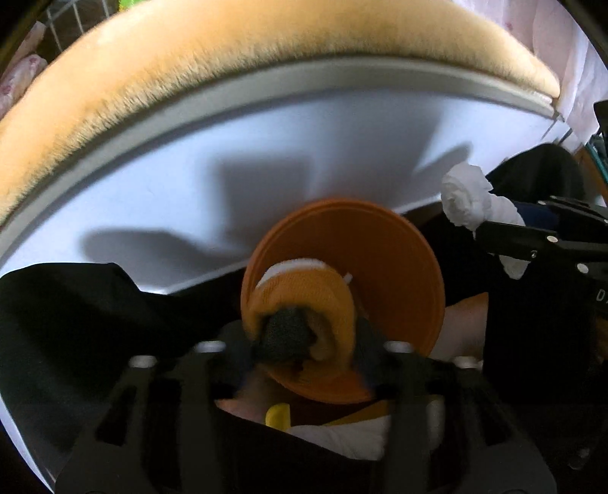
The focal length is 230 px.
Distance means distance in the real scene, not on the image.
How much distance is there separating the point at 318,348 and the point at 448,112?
0.289 metres

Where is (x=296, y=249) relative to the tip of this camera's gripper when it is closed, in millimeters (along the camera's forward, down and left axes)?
(195, -32, 12)

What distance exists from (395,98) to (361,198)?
0.201 m

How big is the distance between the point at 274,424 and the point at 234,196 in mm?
418

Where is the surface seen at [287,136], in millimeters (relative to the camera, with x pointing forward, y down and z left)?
(185, -95, 15)

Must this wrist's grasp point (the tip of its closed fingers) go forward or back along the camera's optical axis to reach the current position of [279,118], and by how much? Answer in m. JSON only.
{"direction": "forward", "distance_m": 0.032}

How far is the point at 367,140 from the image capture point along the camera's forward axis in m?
0.228

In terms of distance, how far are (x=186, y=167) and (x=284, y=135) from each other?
8.7 cm

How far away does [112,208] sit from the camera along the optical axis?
15.9 cm

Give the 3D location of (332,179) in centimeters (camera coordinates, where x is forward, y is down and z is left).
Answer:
(27.9, -8.4, -3.3)

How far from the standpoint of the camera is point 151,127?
100 millimetres

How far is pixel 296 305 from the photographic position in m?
0.094

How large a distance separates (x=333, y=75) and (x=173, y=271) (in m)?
0.351

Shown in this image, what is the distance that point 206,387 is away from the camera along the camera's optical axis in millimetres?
58

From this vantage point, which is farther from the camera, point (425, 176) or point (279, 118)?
point (425, 176)

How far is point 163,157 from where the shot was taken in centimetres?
14.6

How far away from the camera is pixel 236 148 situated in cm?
17.5

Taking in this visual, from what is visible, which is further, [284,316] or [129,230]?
[129,230]

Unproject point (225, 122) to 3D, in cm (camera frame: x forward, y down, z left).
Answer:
(14.4, -9.0, 5.7)

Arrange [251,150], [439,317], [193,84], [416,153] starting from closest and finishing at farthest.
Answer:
[193,84] → [251,150] → [439,317] → [416,153]

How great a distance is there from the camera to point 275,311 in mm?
96

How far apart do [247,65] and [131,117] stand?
65 millimetres

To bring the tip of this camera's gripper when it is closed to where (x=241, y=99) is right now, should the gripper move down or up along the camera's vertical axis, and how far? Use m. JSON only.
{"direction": "up", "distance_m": 0.122}

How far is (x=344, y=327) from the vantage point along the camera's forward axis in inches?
3.47

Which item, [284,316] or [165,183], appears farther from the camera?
[165,183]

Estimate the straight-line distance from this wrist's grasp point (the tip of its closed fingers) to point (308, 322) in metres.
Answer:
0.039

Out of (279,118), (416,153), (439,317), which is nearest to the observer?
(279,118)
